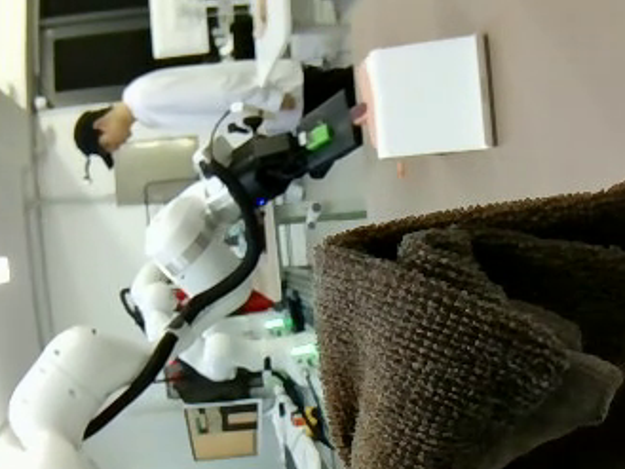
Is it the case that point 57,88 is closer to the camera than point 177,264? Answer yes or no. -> no
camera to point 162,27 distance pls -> I'd say 4.93 m.
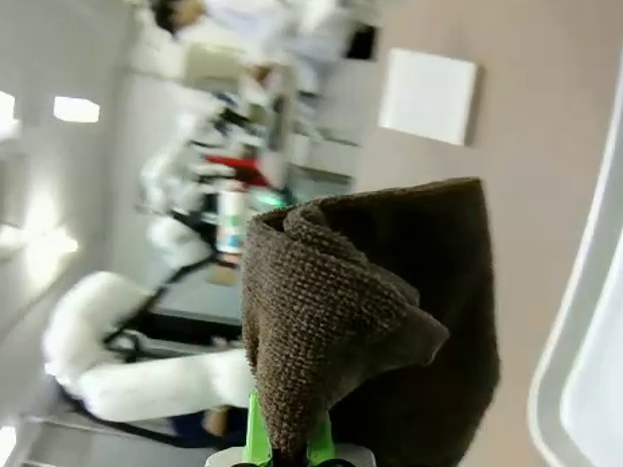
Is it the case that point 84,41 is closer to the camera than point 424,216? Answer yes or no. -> no
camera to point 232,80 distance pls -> I'd say 5.99 m.
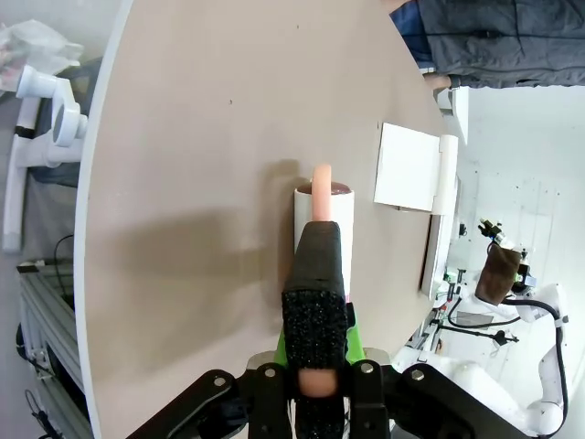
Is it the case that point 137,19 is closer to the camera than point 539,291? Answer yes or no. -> yes
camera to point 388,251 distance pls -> I'd say 0.50 m.
